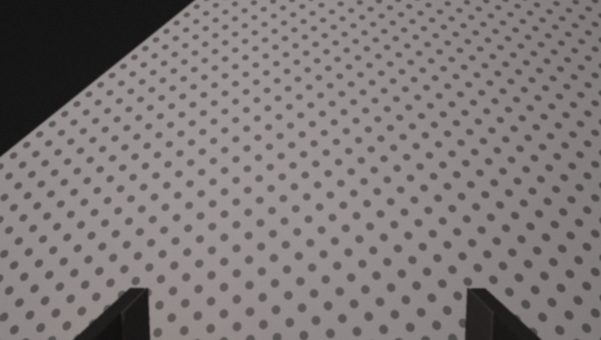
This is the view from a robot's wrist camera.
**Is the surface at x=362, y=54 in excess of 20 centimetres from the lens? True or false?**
true

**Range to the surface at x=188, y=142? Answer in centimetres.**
~24.8 centimetres

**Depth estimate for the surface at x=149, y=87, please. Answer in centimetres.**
~26.4 centimetres

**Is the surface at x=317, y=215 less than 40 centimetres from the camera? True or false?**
true

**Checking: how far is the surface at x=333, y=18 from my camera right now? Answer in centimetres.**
~28.0 centimetres

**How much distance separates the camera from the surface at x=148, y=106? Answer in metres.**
~0.259 metres

